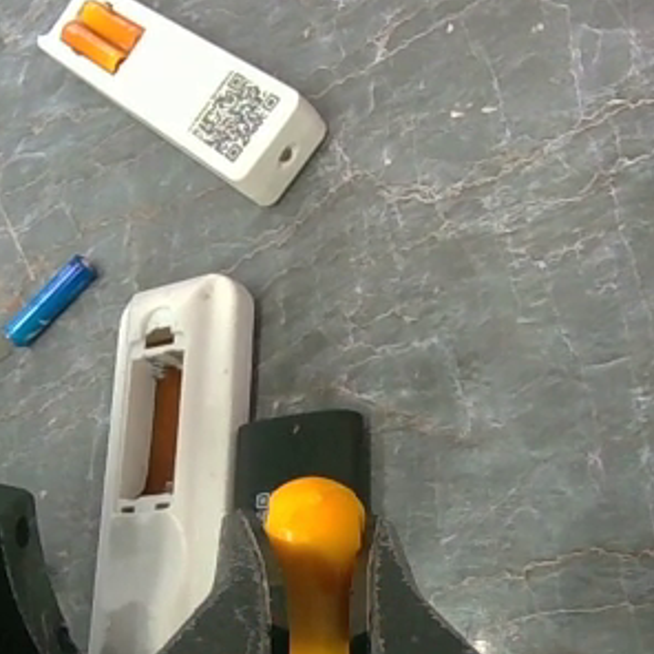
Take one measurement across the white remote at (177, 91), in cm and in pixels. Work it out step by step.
Real size ≈ 3.5 cm
Endpoints: (153, 127), (211, 44)
Apparent size = sqrt((211 - 153)^2 + (127 - 44)^2) = 101 px
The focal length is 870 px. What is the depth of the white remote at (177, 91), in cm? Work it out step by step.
Depth = focal length * real size / apparent size = 870 * 3.5 / 101 = 30.1 cm
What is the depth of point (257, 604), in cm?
11.0
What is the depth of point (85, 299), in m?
0.326
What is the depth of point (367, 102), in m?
0.283
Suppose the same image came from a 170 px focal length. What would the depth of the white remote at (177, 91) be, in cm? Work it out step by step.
Depth = focal length * real size / apparent size = 170 * 3.5 / 101 = 5.9 cm
